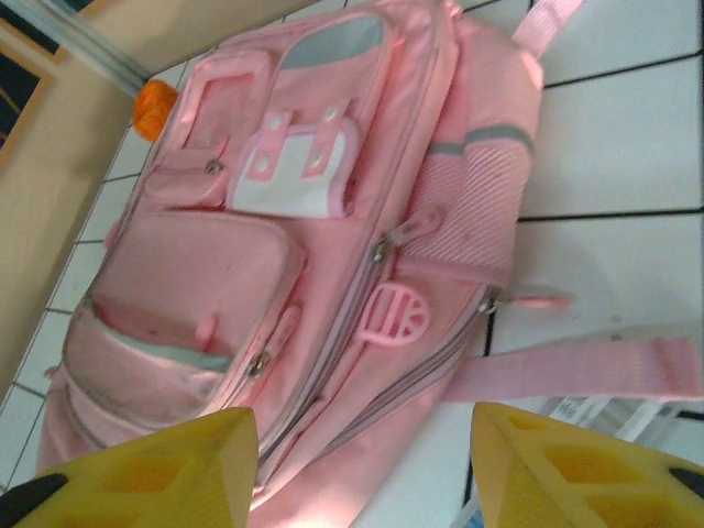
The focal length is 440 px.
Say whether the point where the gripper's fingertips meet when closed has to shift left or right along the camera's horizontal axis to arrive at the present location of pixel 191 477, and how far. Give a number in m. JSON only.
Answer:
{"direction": "left", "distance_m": 0.025}

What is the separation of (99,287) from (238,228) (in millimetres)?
160

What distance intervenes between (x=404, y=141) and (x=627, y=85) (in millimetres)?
139

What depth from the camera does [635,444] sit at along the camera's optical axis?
2.74 inches

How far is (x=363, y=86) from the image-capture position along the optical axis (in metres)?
0.288

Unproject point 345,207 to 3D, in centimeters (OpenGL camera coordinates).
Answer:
(-0.3, 3.7, -26.4)

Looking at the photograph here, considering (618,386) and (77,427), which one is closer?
(618,386)

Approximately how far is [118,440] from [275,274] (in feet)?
0.487

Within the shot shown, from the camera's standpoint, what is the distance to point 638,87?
25.7cm

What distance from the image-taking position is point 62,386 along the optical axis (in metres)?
0.325

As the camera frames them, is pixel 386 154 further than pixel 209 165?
No

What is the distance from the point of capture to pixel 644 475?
0.200 ft

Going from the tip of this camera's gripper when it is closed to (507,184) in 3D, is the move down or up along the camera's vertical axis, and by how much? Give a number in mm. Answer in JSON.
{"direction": "up", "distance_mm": 80}

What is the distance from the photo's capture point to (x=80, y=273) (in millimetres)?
575

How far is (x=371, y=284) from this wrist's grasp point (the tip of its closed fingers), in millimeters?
153

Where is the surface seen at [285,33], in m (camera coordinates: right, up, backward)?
(-0.057, 0.202, -0.370)

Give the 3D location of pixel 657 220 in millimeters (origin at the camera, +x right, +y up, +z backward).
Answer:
(159, 25, -224)

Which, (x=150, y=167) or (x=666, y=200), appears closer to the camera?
(x=666, y=200)

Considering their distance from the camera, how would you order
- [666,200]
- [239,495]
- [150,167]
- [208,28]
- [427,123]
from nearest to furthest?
[239,495] → [666,200] → [427,123] → [150,167] → [208,28]

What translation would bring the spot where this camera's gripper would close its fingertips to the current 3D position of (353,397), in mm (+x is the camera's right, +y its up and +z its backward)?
(-1, -33, -135)

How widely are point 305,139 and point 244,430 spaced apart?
0.246m

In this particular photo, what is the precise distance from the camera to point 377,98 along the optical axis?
283 mm

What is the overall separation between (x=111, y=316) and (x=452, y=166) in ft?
0.867

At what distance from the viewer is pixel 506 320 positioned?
0.247 m

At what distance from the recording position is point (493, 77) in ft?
0.848

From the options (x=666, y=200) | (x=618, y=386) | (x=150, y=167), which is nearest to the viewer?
(x=618, y=386)

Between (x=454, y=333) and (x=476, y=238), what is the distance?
0.171 feet
